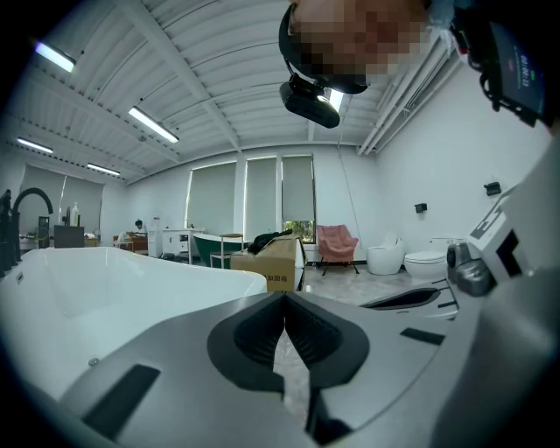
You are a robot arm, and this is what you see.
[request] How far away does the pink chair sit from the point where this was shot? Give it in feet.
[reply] Approx. 7.7 ft.
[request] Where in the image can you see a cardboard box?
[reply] column 273, row 260
